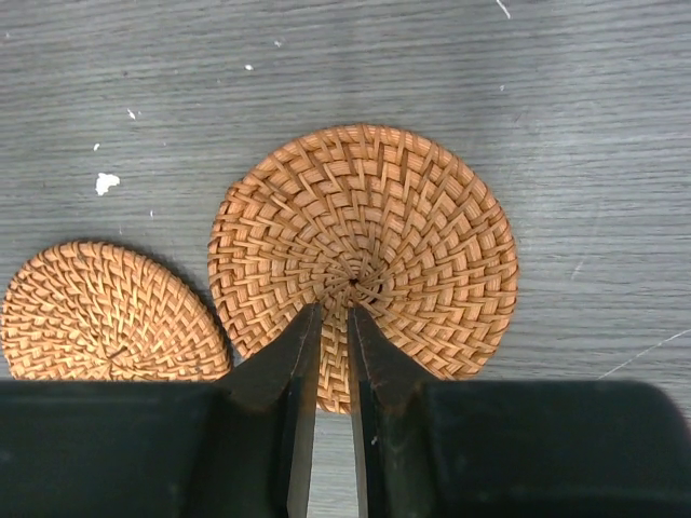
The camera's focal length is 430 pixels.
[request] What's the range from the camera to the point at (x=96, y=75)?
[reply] About 14.1 centimeters
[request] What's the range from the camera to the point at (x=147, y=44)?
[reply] About 13.6 centimeters
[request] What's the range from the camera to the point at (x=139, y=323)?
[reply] About 16.7 centimeters
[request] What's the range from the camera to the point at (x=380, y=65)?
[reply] About 12.9 centimeters
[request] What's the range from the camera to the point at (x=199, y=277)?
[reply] About 16.0 centimeters
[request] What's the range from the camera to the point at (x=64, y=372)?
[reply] About 17.8 centimeters
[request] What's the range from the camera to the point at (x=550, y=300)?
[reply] About 14.5 centimeters
